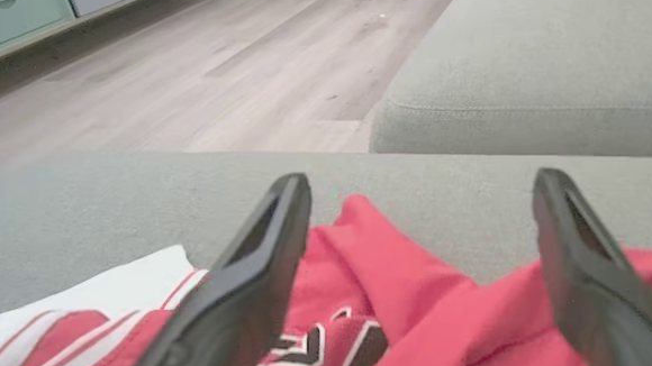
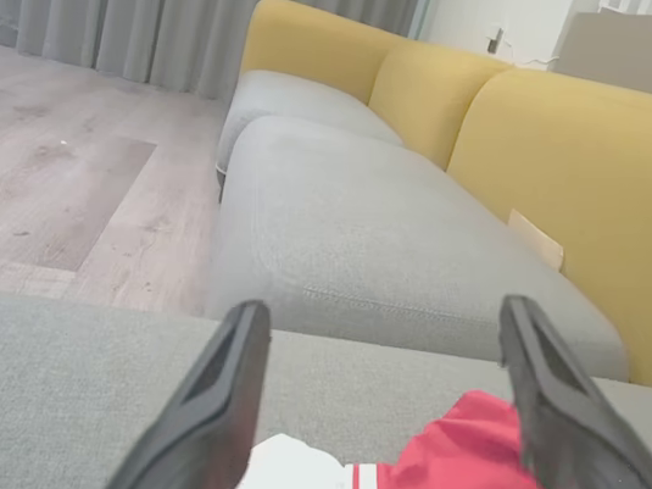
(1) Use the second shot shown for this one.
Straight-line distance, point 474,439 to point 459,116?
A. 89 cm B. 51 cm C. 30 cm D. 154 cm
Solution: D
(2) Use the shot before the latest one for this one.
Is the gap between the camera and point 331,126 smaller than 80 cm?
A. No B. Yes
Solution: A
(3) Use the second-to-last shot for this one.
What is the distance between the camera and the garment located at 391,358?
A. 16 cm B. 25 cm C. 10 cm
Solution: B
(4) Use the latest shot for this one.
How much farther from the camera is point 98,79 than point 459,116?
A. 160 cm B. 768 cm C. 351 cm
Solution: A
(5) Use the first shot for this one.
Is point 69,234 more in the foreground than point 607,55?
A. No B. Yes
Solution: B
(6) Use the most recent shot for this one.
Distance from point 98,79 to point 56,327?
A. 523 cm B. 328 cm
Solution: B
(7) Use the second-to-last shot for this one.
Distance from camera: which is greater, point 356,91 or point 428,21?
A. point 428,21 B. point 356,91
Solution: A
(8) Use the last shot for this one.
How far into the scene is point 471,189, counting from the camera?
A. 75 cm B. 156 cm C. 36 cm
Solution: B
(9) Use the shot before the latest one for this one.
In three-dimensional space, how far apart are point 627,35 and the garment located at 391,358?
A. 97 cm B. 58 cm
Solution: B
